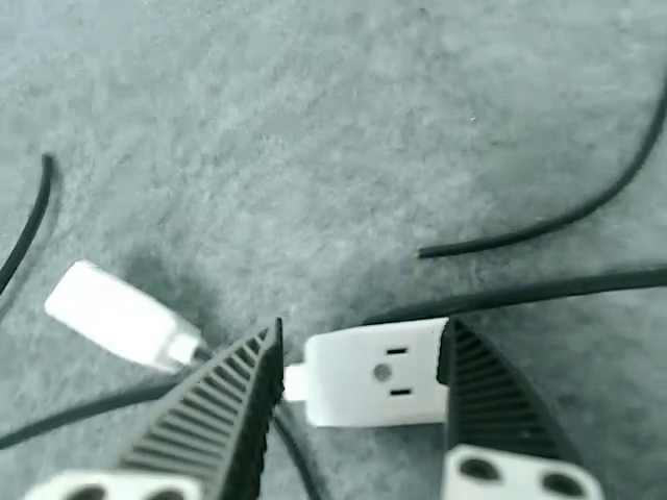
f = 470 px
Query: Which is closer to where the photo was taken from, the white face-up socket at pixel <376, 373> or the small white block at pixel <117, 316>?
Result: The white face-up socket
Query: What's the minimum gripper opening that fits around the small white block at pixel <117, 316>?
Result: 2 centimeters
